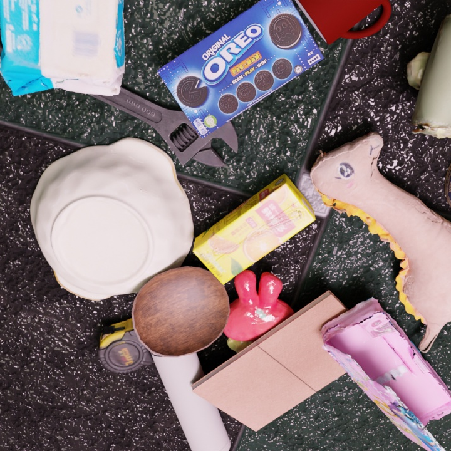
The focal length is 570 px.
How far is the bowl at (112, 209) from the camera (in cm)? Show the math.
Opposite edges: (40, 248), (184, 189)
Actual size ≈ 17.6 cm
Size in the image = √((184 − 40)² + (248 − 189)²) = 156 px
Depth = focal length × actual size / size in the image = 570 × 17.6 / 156 = 64.3 cm
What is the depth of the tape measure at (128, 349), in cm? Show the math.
Opposite edges: (112, 324), (133, 371)
Actual size ≈ 6.5 cm
Size in the image = √((133 − 112)² + (371 − 324)²) = 51 px
Depth = focal length × actual size / size in the image = 570 × 6.5 / 51 = 72.6 cm
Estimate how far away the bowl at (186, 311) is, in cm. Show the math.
Opposite edges: (132, 311), (229, 311)
Actual size ≈ 11.4 cm
Size in the image = 229 − 132 = 97 px
Depth = focal length × actual size / size in the image = 570 × 11.4 / 97 = 67.0 cm
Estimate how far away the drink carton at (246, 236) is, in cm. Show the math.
Opposite edges: (204, 265), (302, 194)
Actual size ≈ 13.8 cm
Size in the image = √((302 − 204)² + (265 − 194)²) = 121 px
Depth = focal length × actual size / size in the image = 570 × 13.8 / 121 = 65.0 cm
